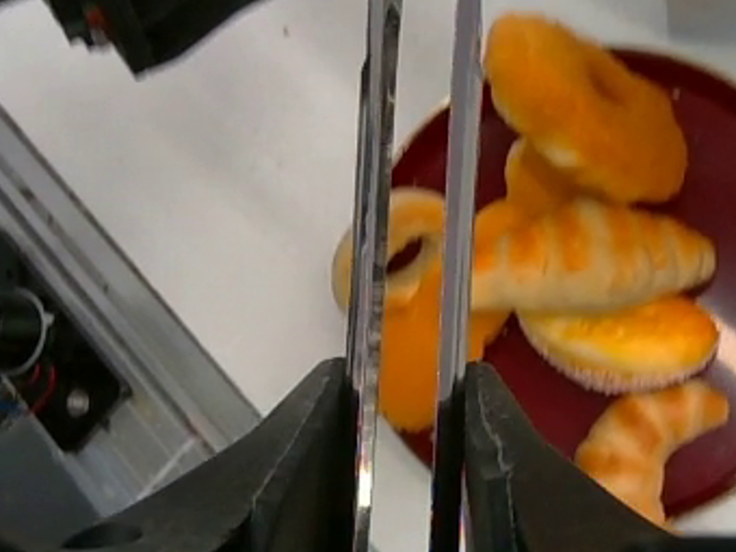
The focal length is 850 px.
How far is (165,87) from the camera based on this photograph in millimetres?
688

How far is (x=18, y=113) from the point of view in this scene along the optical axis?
0.739 m

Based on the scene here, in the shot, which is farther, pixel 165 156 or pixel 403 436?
pixel 165 156

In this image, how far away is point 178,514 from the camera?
0.083 meters

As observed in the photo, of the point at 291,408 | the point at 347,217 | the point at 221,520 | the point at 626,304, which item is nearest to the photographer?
the point at 221,520

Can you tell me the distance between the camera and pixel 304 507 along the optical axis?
0.100 metres

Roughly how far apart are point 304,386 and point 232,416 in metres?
0.503

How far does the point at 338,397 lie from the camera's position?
0.129 meters

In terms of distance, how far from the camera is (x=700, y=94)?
52.1 cm

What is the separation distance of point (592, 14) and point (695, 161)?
128 mm

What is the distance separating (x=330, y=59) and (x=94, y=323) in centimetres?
27.3

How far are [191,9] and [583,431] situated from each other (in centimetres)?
32.6

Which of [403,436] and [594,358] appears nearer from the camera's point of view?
[594,358]

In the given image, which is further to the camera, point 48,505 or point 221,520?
point 48,505

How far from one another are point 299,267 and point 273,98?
0.134m

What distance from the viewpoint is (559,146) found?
1.426ft

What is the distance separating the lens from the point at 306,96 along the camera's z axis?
2.092 ft

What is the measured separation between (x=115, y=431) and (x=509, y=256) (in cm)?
35.2

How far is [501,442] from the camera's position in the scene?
0.102m

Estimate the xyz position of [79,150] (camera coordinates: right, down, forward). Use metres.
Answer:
(-0.232, -0.101, 0.707)

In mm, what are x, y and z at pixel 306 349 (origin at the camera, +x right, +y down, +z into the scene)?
(-42, 51, 598)

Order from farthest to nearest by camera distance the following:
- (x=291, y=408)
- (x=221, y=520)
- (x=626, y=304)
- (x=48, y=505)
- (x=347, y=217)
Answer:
(x=48, y=505) > (x=347, y=217) > (x=626, y=304) > (x=291, y=408) > (x=221, y=520)

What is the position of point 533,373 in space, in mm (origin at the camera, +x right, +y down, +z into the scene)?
(105, 62, 531)
